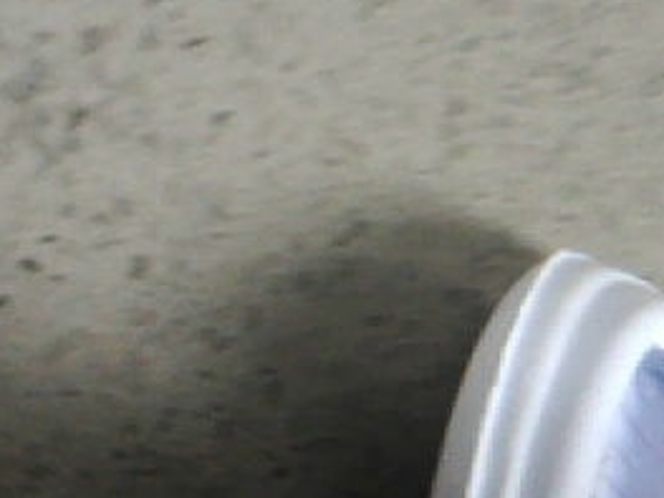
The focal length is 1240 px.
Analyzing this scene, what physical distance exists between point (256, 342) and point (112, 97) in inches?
1.35

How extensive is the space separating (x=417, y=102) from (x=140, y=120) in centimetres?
4.4

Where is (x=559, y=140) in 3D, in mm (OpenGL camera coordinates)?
(36, 17, -193)

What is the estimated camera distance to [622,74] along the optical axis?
0.668 ft

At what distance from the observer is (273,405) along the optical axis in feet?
0.511

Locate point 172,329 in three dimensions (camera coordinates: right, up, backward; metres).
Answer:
(-0.018, -0.009, -0.146)

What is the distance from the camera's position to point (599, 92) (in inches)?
7.85

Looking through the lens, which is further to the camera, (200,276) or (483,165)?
(483,165)

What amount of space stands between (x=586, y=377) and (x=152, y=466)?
2.33 inches

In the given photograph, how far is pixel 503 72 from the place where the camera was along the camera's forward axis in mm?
183

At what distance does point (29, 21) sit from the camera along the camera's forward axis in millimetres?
134

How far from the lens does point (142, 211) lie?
0.143 meters

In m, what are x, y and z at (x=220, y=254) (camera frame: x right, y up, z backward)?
(-0.013, -0.001, -0.150)

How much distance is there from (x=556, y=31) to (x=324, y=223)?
5.6cm

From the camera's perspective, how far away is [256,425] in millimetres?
154

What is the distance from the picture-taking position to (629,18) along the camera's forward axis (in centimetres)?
20.4

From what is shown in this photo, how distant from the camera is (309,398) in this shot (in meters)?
0.159

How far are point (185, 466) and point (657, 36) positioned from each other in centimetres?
11.4

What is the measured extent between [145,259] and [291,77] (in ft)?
0.100
